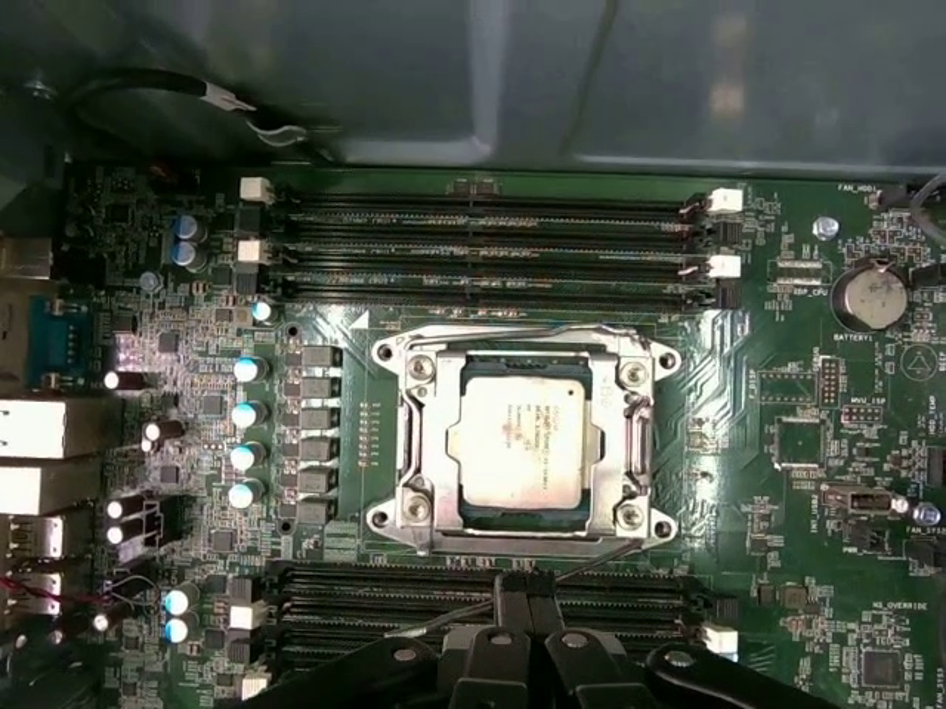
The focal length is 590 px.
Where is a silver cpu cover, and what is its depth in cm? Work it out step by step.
Location: (526, 420)
Edges: (399, 437), (651, 442)
Size in the image = sqrt((651 - 399)**2 + (442 - 437)**2) = 252 px
Physical size ~ 8.2 cm
Depth = focal length * physical size / size in the image = 590 * 8.2 / 252 = 19.2 cm
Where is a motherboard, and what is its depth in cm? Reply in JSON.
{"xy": [399, 384], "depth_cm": 19.3}
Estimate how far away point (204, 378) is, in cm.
19.9
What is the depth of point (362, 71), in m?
0.15
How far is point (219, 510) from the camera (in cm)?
19.8
